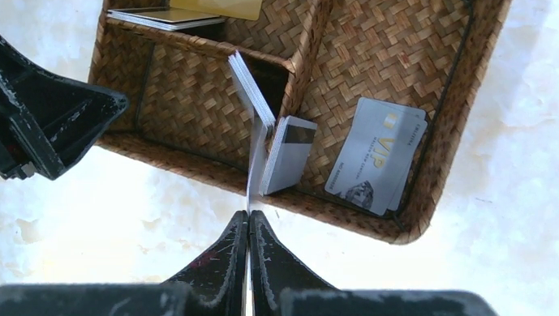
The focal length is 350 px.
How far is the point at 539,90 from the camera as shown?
0.280m

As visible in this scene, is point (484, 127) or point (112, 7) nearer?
point (112, 7)

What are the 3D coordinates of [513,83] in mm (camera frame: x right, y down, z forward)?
(182, -57, 282)

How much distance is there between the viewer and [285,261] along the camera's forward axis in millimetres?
89

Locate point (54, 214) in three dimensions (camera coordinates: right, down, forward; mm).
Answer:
(-243, 61, 361)

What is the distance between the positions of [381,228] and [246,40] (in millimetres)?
196

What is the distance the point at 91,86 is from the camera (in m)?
0.232

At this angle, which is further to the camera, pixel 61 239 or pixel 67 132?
pixel 61 239

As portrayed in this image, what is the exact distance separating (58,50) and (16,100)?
207mm

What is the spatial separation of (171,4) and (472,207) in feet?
1.038

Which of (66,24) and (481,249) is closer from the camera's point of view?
(481,249)

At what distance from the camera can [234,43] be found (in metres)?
0.315

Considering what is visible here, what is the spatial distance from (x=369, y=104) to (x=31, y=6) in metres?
0.354

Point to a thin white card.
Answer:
(252,182)

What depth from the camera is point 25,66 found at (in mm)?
183

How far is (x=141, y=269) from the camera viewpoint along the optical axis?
34.7cm

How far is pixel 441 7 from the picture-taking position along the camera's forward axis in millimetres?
285

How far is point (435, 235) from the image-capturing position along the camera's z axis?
0.981ft
